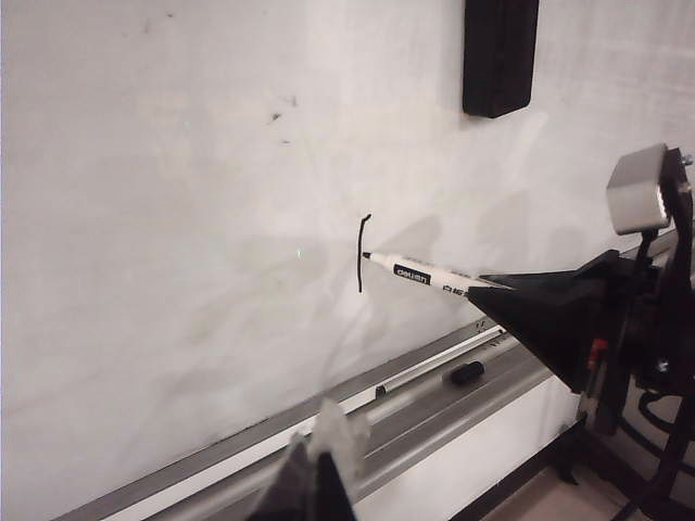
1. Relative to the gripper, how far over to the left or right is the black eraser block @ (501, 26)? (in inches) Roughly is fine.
4 to the right
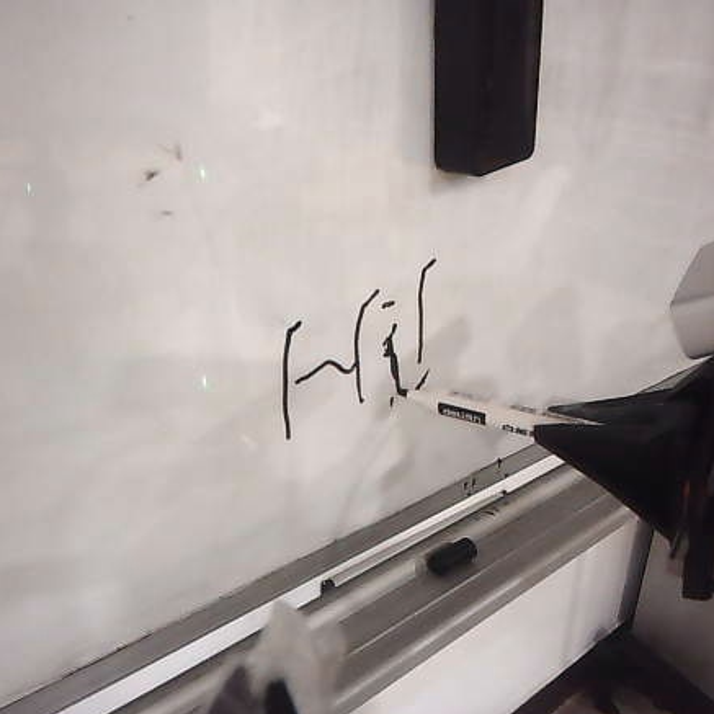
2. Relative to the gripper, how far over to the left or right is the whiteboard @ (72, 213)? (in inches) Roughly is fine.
3 to the left
